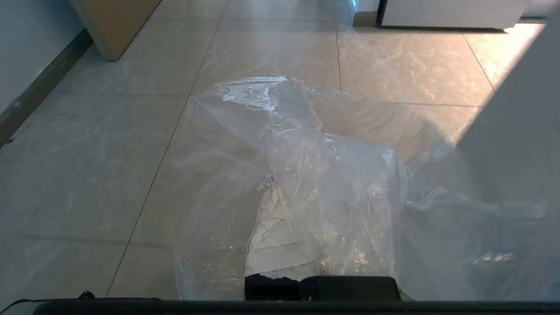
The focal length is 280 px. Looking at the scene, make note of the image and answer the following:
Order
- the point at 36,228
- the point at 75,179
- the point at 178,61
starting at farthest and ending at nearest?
1. the point at 178,61
2. the point at 75,179
3. the point at 36,228

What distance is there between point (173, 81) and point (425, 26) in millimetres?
1217

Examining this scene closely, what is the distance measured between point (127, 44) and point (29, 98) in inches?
18.85

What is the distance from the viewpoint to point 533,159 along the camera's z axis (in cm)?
23.8

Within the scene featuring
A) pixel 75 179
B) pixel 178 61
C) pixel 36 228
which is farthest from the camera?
pixel 178 61

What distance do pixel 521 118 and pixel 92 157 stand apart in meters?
1.118

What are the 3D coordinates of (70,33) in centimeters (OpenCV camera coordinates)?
(-95.8, -57.7, 129.2)

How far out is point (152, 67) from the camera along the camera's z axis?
1.271 m

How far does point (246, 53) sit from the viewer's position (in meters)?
1.313

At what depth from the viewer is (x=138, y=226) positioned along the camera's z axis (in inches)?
31.86

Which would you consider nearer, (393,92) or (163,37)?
(393,92)

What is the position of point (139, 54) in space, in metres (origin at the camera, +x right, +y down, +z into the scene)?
(-0.663, -0.494, 1.337)

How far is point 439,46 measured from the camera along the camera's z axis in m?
1.314

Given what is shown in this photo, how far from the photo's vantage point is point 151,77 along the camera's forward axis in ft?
4.036

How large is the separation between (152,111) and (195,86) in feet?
0.663

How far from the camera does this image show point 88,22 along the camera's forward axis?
1153 mm

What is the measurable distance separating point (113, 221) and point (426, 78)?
1.251m

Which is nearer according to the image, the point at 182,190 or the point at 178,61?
the point at 182,190

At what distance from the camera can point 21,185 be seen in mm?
904

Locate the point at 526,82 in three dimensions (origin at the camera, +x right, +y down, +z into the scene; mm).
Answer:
(217, -68, 248)

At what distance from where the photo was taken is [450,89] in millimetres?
1128

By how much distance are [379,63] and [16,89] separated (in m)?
1.441
